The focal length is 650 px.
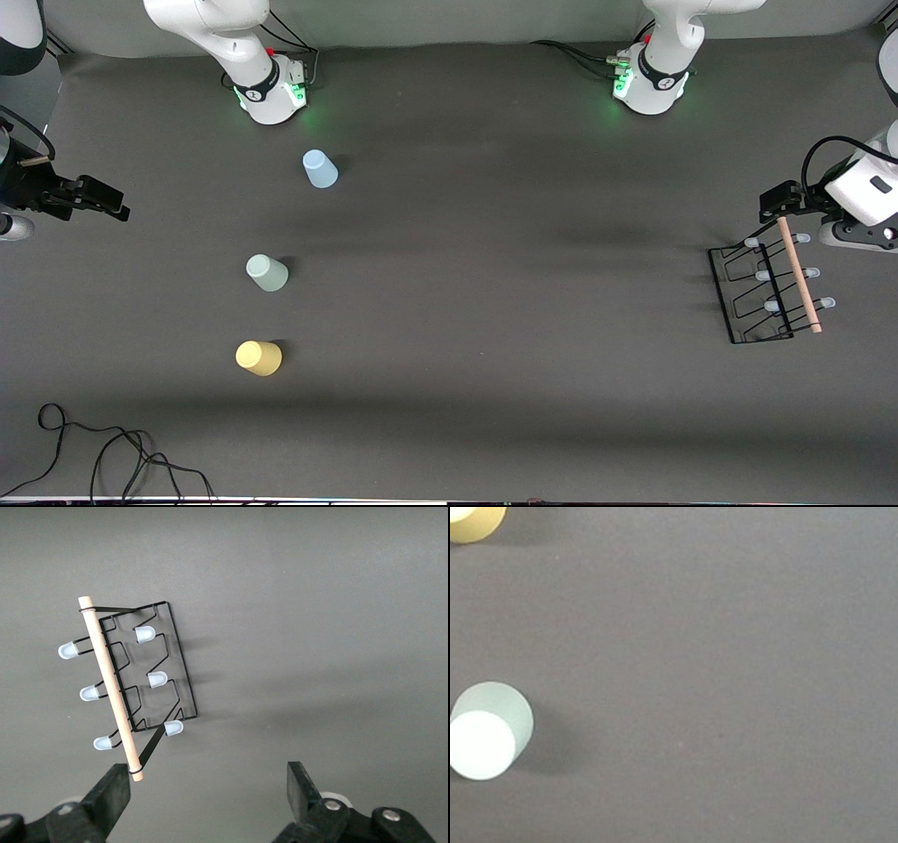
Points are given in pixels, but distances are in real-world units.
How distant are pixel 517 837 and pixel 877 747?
1.132ft

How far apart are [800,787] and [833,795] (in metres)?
0.033

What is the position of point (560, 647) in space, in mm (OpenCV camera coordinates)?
(-102, -25, 572)

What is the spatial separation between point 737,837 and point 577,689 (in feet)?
0.682

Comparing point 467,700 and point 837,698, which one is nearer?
point 467,700

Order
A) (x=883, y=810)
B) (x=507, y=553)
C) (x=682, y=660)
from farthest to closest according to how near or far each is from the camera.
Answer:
(x=883, y=810) > (x=682, y=660) > (x=507, y=553)

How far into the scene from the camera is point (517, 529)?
553 millimetres

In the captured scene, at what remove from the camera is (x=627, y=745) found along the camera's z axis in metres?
0.595

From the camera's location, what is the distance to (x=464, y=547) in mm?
547

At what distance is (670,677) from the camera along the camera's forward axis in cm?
59.2

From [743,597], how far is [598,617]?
129 millimetres

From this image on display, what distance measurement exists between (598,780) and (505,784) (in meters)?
0.087

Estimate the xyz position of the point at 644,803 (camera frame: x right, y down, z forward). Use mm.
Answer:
(-29, 121, 605)

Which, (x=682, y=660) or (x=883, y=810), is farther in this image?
(x=883, y=810)

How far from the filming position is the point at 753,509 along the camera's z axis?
583 millimetres

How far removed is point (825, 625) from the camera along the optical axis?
607 mm

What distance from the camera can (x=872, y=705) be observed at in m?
0.624

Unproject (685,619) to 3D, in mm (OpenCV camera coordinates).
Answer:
(8, -49, 587)

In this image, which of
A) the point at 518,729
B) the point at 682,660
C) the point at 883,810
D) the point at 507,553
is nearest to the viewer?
the point at 518,729

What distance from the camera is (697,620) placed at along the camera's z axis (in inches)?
23.17

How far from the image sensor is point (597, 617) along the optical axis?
1.884 feet

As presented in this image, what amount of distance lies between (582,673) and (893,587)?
0.937 ft

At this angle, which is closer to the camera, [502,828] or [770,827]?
[502,828]
